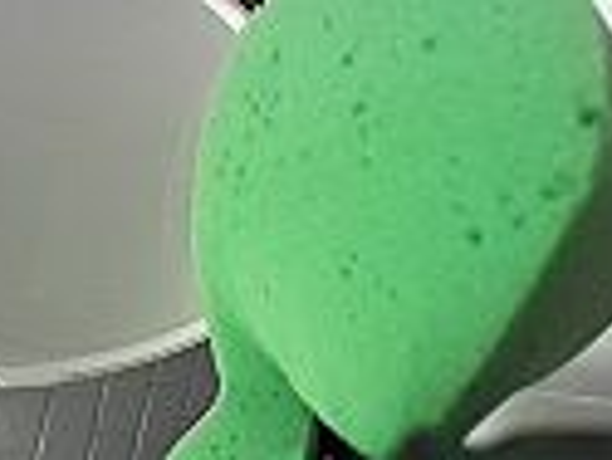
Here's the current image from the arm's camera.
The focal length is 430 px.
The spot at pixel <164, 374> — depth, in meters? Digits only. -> 0.745
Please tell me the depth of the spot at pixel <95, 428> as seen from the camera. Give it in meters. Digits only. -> 0.685
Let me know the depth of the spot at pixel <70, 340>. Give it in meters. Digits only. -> 0.349
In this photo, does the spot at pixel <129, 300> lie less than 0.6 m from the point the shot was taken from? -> Yes.
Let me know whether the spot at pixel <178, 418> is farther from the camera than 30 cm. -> Yes.
